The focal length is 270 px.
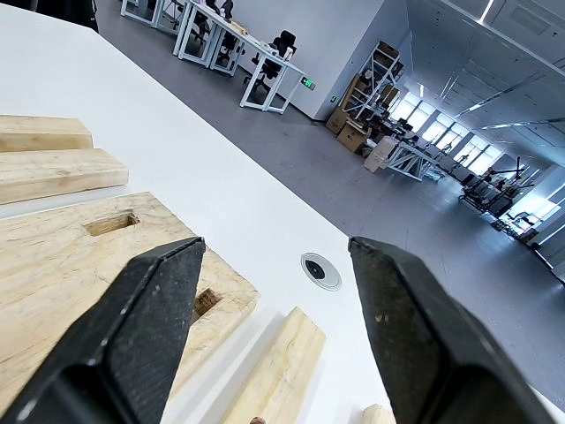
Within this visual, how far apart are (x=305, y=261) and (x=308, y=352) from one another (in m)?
0.137

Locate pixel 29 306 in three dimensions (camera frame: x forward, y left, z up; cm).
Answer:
(13.1, 12.2, -3.8)

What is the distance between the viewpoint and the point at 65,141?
25.3 centimetres

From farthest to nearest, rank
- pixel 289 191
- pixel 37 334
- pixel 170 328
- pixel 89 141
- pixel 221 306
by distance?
pixel 289 191
pixel 89 141
pixel 221 306
pixel 37 334
pixel 170 328

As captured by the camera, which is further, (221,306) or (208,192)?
(208,192)

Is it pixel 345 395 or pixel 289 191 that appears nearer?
pixel 345 395

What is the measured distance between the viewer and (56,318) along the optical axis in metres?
0.133

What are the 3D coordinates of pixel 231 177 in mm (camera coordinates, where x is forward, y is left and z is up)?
(385, 68, 73)

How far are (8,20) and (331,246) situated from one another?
2.059ft

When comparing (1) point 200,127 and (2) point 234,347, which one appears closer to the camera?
(2) point 234,347

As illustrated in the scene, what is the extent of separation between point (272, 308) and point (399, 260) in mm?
188

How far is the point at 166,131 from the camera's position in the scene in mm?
392

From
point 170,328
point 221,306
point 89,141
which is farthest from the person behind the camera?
point 89,141

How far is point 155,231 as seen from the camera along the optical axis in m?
0.206

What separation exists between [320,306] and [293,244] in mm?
91

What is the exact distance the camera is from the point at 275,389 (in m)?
0.164

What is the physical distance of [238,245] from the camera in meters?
0.287

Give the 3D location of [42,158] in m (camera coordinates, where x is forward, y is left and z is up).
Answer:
(0.215, 0.190, 0.057)

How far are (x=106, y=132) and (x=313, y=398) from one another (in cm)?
35.2

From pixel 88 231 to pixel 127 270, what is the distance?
14.6 cm

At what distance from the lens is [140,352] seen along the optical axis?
0.061 m

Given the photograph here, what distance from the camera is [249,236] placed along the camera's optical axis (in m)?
0.306

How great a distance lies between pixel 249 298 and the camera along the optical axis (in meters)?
0.200
